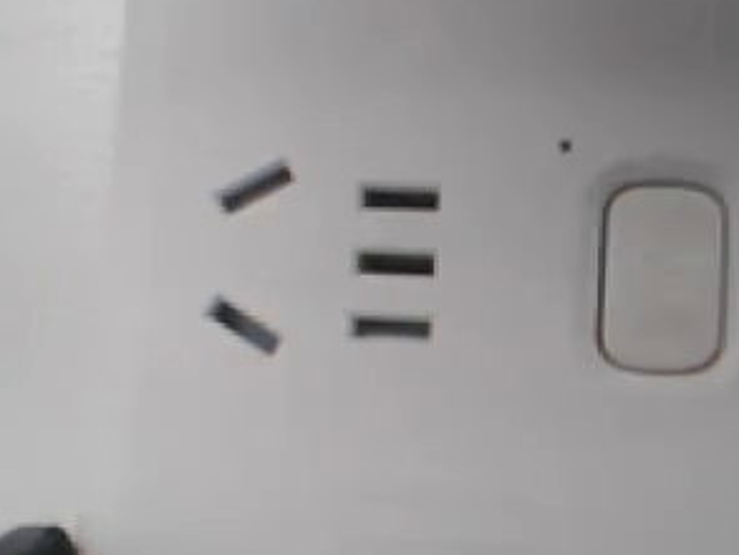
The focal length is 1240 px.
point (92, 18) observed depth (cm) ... 15.5
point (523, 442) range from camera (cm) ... 11.0
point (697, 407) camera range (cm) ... 10.9
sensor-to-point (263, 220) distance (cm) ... 11.9
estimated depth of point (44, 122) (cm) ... 15.3
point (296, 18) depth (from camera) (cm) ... 12.3
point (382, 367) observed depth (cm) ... 11.4
